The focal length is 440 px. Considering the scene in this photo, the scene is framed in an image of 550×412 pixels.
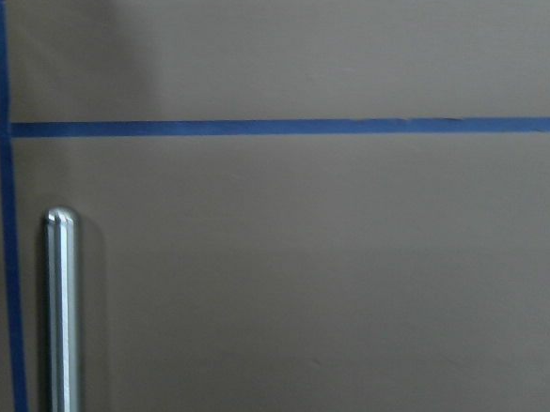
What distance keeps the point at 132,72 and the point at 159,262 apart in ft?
0.416

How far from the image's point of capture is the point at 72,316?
0.923 ft

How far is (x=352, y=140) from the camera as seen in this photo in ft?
0.941

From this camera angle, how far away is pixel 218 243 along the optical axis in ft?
0.957

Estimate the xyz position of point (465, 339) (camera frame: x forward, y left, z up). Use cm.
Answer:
(29.4, -12.7, -8.9)

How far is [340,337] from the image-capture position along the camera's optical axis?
294 mm

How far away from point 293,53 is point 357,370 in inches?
8.46

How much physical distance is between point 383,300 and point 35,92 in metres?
0.269

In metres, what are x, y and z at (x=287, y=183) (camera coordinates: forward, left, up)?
(0.289, -0.008, 0.015)

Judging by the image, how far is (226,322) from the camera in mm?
295

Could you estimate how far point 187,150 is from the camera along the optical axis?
0.288 metres

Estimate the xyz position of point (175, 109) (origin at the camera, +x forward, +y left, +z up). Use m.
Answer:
(0.286, 0.066, 0.064)

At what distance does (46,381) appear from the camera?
0.296m

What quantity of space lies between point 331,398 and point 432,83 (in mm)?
220

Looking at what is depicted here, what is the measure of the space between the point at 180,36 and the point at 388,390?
273mm

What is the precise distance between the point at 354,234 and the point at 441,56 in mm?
127

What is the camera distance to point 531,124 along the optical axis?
0.285 metres

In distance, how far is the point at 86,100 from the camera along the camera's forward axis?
28.6cm
